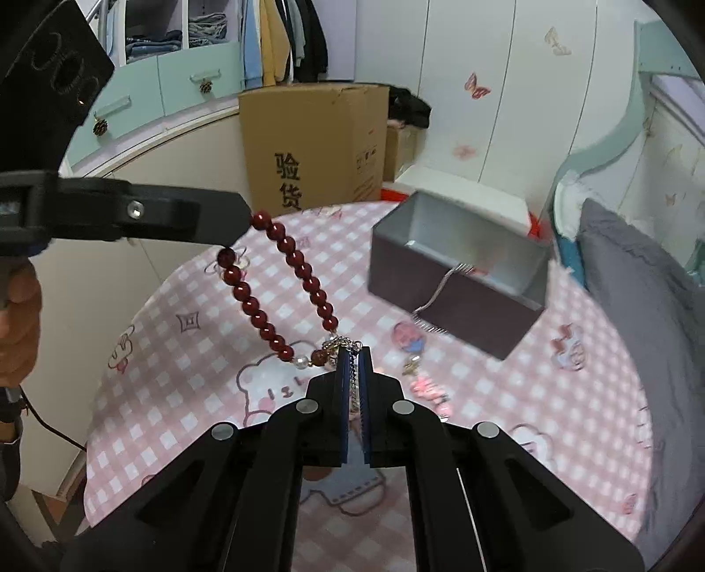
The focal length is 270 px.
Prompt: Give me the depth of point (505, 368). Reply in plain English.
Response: Its depth is about 19.2 cm.

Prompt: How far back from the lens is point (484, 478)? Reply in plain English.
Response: Roughly 5.1 cm from the viewpoint.

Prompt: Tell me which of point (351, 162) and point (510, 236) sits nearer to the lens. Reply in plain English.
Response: Point (510, 236) is nearer.

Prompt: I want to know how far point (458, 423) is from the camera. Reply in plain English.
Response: Depth: 16.4 cm.

